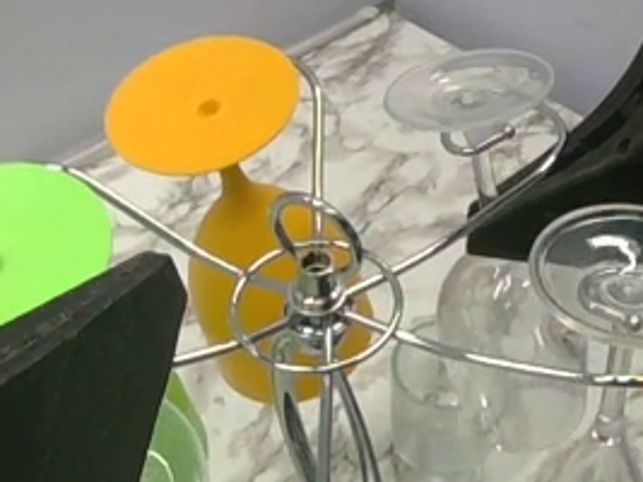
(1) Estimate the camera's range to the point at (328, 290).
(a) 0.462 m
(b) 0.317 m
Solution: b
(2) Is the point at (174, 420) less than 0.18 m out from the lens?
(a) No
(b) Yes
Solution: a
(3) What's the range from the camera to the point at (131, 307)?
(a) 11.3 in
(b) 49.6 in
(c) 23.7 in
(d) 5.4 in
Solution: d
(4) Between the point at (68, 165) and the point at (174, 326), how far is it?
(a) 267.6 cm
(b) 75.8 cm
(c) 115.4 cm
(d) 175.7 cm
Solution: b
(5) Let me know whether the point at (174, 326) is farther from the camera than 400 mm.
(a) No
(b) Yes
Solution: a
